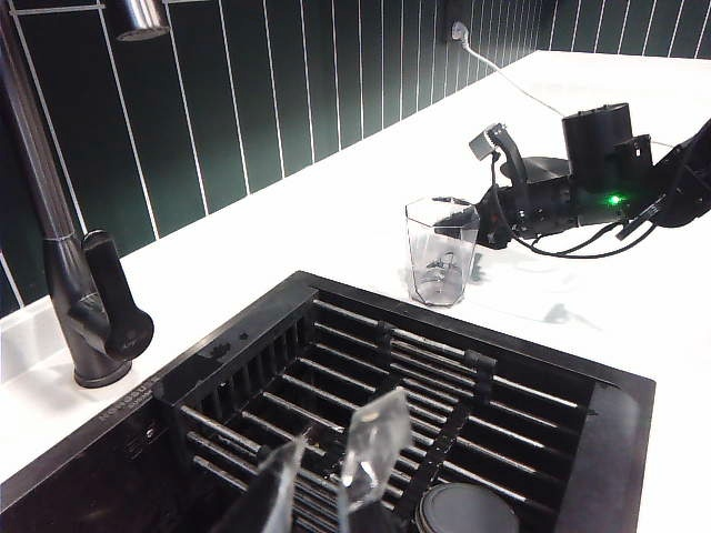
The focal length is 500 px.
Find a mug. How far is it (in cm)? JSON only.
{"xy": [440, 251], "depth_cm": 52.8}
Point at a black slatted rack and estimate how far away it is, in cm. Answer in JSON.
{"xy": [388, 378], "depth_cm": 54.9}
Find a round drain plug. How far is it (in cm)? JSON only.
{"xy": [466, 510], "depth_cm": 39.8}
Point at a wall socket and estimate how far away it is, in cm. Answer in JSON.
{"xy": [459, 31], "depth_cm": 112.1}
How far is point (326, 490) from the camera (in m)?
0.372
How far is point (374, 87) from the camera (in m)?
0.903
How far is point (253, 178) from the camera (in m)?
0.691
